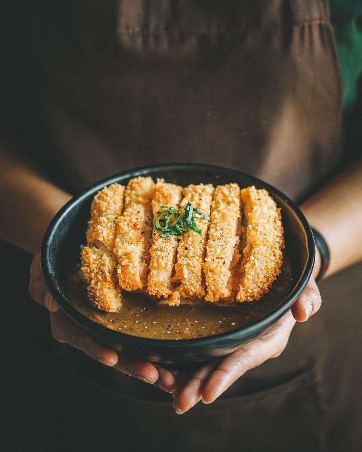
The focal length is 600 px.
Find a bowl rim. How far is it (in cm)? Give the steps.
Pixel: (155, 341)
Opposite edges: (40, 262), (311, 269)
Span in the image = sqrt((311 - 40)^2 + (269 - 262)^2) = 271 px
True span ≈ 17.9 cm
Distance = focal length * true span / span in the image = 600 * 17.9 / 271 = 39.6 cm
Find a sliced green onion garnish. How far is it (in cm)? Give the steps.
Pixel: (179, 220)
Opposite edges: (155, 224), (208, 216)
Span in the image = sqrt((208 - 155)^2 + (224 - 216)^2) = 54 px
True span ≈ 3.9 cm
Distance = focal length * true span / span in the image = 600 * 3.9 / 54 = 43.3 cm
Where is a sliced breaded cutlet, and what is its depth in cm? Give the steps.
Pixel: (193, 247)
Opposite edges: (177, 305), (202, 183)
Span in the image = sqrt((202 - 177)^2 + (305 - 183)^2) = 125 px
True span ≈ 8.8 cm
Distance = focal length * true span / span in the image = 600 * 8.8 / 125 = 42.2 cm
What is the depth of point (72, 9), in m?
0.516
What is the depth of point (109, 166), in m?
0.562
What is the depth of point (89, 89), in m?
0.534
